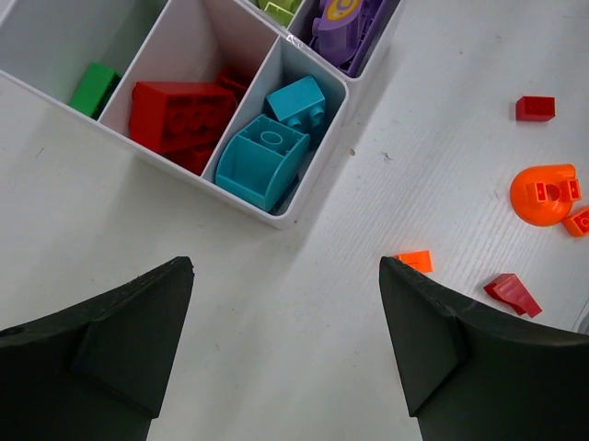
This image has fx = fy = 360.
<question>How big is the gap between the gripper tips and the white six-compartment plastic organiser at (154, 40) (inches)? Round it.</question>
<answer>5 inches</answer>
